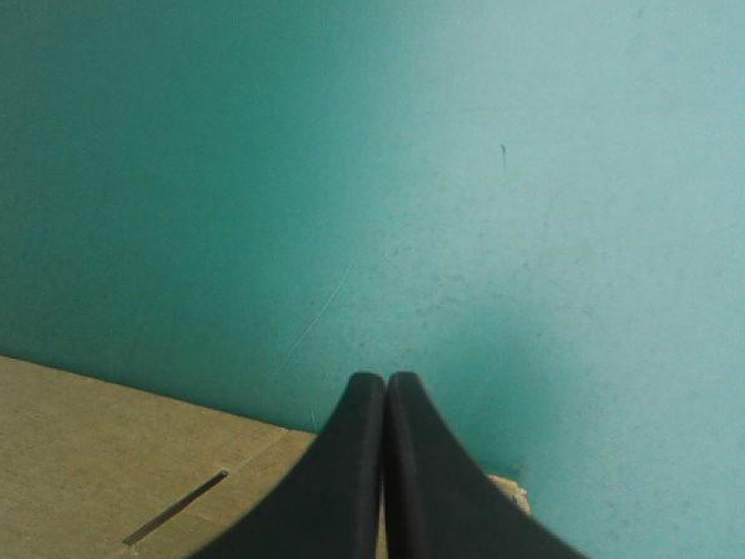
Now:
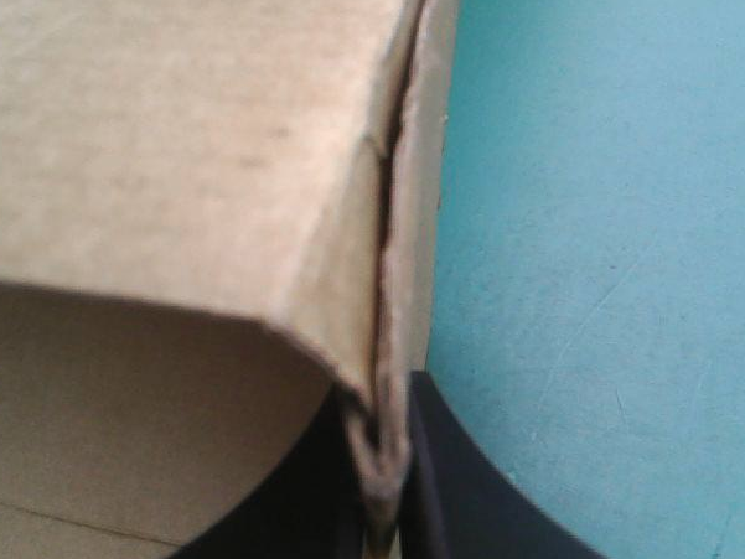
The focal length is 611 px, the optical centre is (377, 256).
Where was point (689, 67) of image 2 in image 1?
[394, 133]
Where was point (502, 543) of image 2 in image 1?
on the gripper
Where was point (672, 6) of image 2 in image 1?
[385, 66]
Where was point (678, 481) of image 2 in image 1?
hidden
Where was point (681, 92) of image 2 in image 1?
[385, 160]
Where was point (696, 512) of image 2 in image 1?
hidden
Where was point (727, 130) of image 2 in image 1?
[418, 198]
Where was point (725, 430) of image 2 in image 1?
hidden
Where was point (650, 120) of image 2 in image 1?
[359, 189]
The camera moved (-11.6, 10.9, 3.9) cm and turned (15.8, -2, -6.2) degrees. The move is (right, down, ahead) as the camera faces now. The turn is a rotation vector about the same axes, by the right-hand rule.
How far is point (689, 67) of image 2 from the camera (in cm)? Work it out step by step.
In image 1: (394, 133)
Lens distortion: small
With the camera's turn undone = (394, 133) rotated by (-15.8, 2, 6.2) degrees = (419, 306)
Parallax in x = 419 - 689 = -270 px
Pixels from centre = 419 - 377 = 42 px
Depth = (focal length × move right - pixels from centre × move ahead) / parallax = (611 × (-11.6) - 42 × 3.9) / (-270) = (-7087.6 - 163.8) / (-270) = -7251.4 / (-270) = 26.9 cm
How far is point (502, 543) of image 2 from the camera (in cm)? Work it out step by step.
In image 1: it moves with the camera, so can't triangulate
Depth by eye ≈ 6.7 cm
